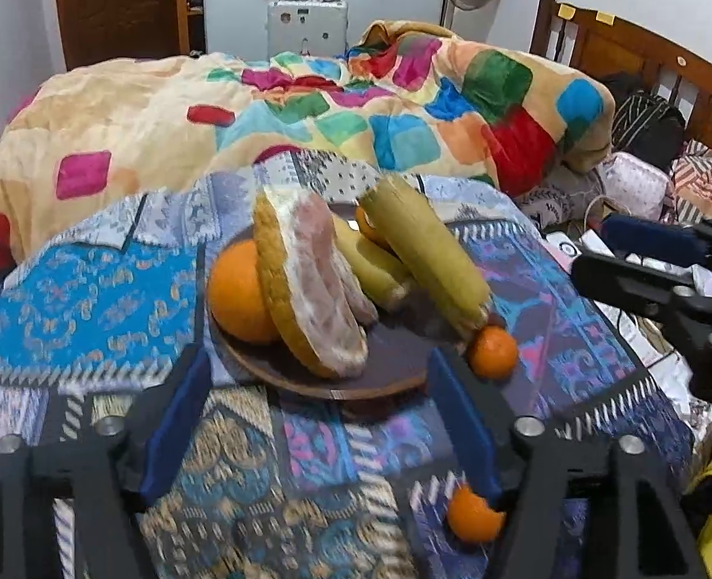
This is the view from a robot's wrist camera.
Query: farther from camera: the small orange near <492, 352> than the spot at pixel <223, 236>? Return a boolean.
Result: False
Query: farther from camera: the brown plate near <313, 385> than the patterned cloth near <72, 299>? Return a boolean.
Result: False
Query: farther from camera: the spot at pixel <159, 552> than the spot at pixel <217, 271>? Return a boolean.
Result: False
Query: farther from camera: the spot at pixel <66, 119> than the spot at pixel <372, 472>? Return a boolean.
Result: True
Query: farther from camera: the spot at pixel <536, 309> than the spot at pixel <177, 19>? Return a boolean.
Result: False
